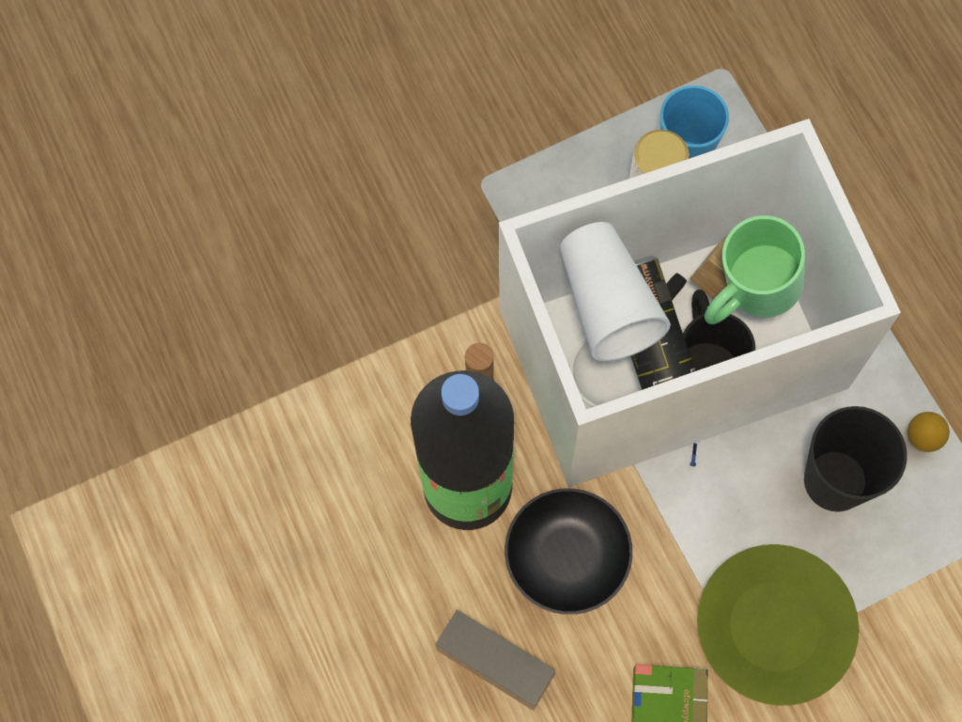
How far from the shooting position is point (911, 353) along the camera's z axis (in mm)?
2506

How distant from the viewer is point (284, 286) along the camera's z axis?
2555 mm

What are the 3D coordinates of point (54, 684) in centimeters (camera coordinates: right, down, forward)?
(-63.2, 48.0, 235.7)

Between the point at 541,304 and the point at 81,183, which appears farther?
the point at 81,183

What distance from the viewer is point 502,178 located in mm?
1672

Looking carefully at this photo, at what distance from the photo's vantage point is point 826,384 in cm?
153.8

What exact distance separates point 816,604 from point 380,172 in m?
1.32

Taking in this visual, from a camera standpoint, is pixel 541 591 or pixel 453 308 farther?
pixel 453 308

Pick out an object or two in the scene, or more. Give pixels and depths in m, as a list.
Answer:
- ball [928, 431]: 1.538 m
- cup [695, 117]: 1.636 m

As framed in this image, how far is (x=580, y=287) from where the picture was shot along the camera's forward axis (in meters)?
1.42

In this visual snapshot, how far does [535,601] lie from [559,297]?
31.7cm

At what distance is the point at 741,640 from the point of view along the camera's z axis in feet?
4.96

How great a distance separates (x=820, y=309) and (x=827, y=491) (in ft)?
0.63

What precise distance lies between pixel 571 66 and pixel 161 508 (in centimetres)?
136.6

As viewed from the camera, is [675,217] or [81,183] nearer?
[675,217]

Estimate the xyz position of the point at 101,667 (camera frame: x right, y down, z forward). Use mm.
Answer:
(-362, 292, 1516)

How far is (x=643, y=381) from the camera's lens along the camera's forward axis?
148.2cm

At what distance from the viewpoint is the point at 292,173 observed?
2.62 m
